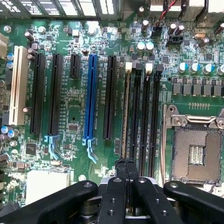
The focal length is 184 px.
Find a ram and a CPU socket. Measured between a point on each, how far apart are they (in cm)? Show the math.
Ram: at (126, 112), depth: about 19.9 cm
CPU socket: at (198, 150), depth: about 19.2 cm
Difference across the image: about 8.5 cm
Depth difference = 19.9 - 19.2 = 0.7 cm
Straight-line distance = sqrt(difference across the image^2 + depth difference^2) = sqrt(8.5^2 + 0.7^2) = 8.5 cm
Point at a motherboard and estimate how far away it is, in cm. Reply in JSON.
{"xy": [73, 108], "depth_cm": 20.5}
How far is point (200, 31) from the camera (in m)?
0.197
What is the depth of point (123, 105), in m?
0.200
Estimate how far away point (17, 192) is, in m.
0.207
